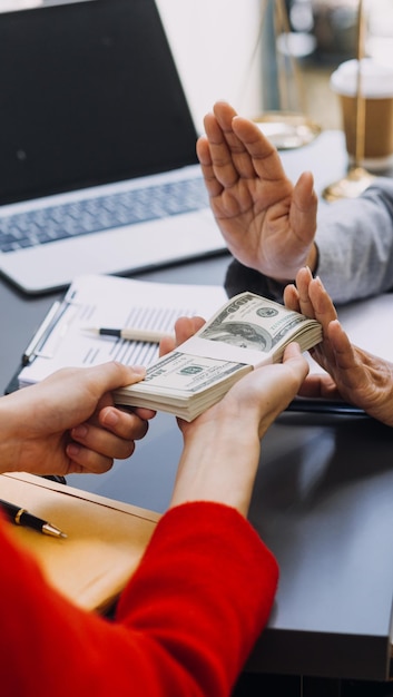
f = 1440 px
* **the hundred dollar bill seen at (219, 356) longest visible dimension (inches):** 6.3
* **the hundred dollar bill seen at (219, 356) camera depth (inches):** 45.2
